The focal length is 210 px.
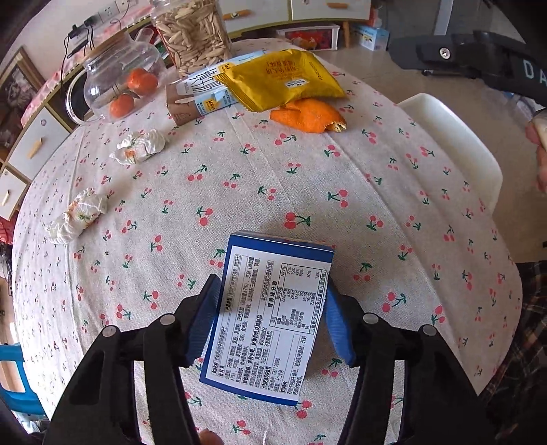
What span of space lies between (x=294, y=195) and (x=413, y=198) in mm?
97

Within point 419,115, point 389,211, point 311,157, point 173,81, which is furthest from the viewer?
point 419,115

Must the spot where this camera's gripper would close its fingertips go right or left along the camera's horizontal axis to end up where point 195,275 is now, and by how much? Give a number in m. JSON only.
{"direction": "left", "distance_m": 0.050}

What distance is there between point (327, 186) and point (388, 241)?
5.8cm

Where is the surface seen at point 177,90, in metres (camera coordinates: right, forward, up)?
(-0.096, 0.171, 0.142)

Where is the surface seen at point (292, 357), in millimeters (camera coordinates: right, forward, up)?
(12, 92, -66)

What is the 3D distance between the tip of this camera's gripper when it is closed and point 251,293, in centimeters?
2.8

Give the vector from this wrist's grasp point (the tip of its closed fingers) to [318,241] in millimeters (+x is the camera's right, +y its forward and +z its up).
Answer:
(32, 2, 25)

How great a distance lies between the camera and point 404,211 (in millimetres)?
133

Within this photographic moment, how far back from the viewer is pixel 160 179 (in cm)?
16.9

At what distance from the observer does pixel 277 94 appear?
0.15m

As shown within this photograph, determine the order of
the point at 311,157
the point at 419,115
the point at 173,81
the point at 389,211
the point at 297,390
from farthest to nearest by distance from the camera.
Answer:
the point at 419,115 → the point at 173,81 → the point at 311,157 → the point at 389,211 → the point at 297,390

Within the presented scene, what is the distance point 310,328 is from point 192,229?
105 mm

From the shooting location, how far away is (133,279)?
5.46 inches

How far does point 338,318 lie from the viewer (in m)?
0.08

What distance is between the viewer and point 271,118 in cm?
16.9

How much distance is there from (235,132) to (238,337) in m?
0.16

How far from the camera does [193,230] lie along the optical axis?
14.7 cm

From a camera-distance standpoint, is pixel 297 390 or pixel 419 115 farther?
pixel 419 115

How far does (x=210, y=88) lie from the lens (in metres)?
0.18

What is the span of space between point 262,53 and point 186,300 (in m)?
0.24

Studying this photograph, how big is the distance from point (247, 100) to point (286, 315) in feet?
0.47

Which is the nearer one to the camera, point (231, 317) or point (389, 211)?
point (231, 317)

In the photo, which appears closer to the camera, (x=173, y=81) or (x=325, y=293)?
(x=325, y=293)

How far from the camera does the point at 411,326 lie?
4.12 inches

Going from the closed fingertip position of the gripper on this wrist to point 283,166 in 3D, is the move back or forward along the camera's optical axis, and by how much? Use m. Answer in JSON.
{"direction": "forward", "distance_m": 0.027}

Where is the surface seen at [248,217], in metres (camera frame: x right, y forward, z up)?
(-0.014, 0.146, 0.006)
